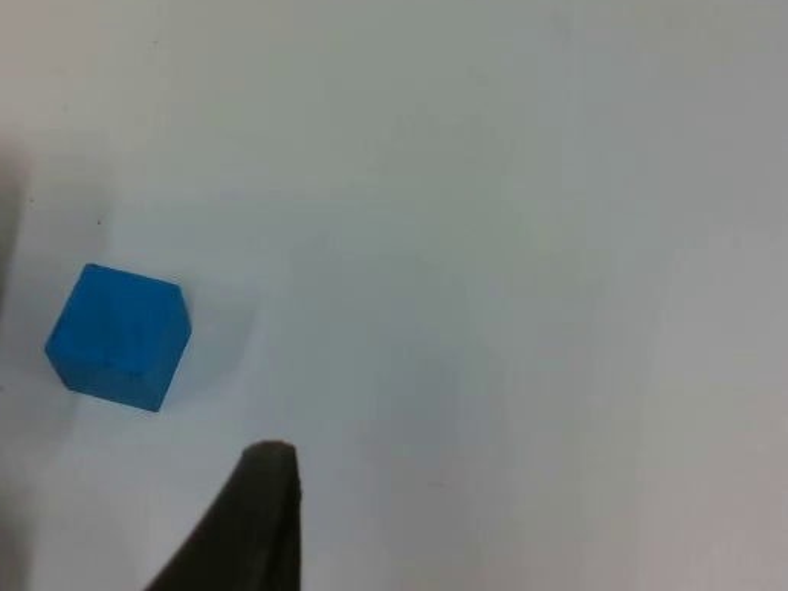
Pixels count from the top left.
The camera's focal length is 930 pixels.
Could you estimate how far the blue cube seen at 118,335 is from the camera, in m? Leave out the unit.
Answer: 0.434
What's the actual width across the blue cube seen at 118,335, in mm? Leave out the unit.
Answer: 64
